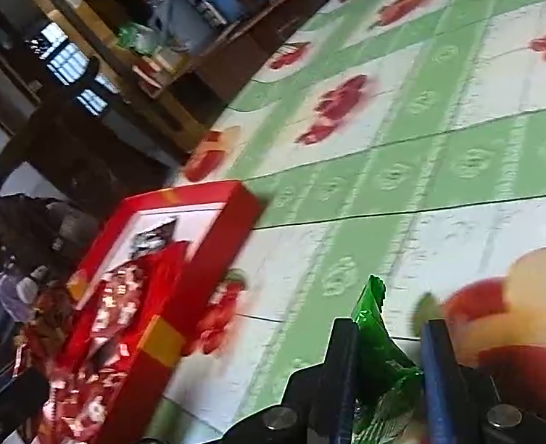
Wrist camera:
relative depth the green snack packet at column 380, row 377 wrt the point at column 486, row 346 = -2.9 cm
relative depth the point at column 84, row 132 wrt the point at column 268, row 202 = 340.9 cm
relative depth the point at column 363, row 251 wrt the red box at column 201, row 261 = -8.3 cm
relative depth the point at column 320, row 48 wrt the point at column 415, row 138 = 28.1 cm
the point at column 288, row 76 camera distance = 55.1 cm
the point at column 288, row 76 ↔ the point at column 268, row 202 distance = 26.9 cm
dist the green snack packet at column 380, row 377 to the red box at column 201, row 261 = 21.1 cm
